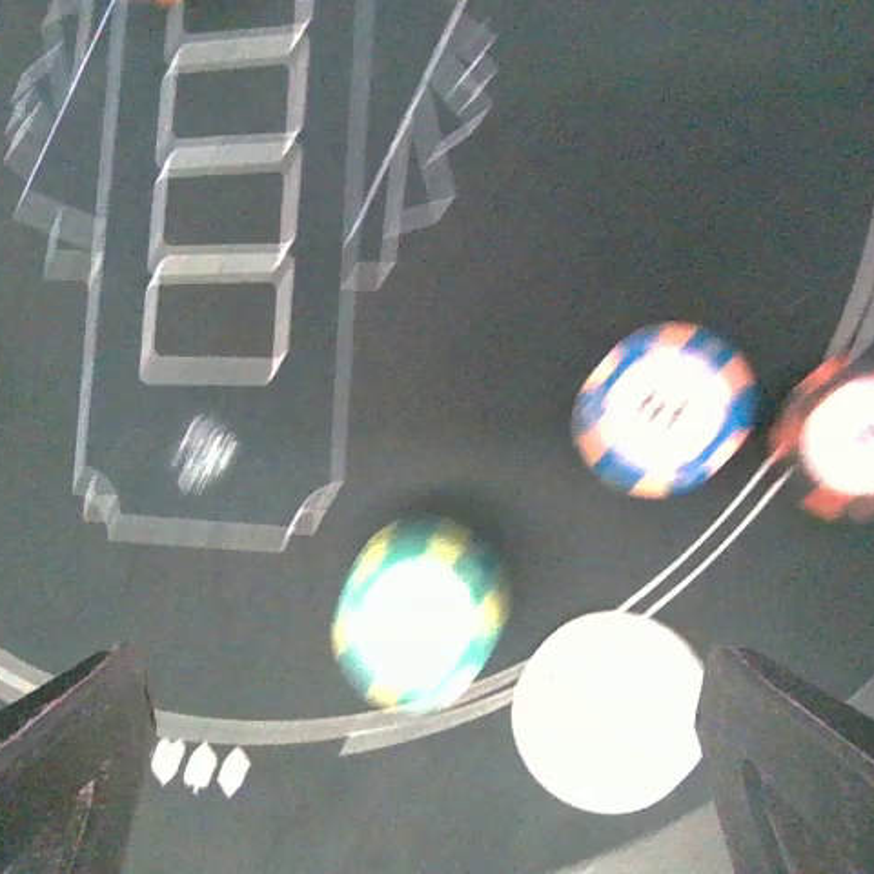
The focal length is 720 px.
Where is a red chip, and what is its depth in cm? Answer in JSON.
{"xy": [869, 437], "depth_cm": 17.3}
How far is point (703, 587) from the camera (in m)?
0.185
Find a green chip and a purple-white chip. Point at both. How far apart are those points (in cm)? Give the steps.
Green chip: pixel (421, 610), depth ≈ 17.5 cm
Purple-white chip: pixel (665, 410), depth ≈ 18.2 cm
Gap in the image plane ≈ 8.0 cm
Depth gap = 18.2 − 17.5 = 0.7 cm
Total distance = √(gap in the image plane² + depth gap²) = √(8.0² + 0.7²) = 8.0 cm
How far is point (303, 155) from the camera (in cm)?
21.9
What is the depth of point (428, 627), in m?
0.175
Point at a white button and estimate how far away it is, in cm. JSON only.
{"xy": [612, 712], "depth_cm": 18.3}
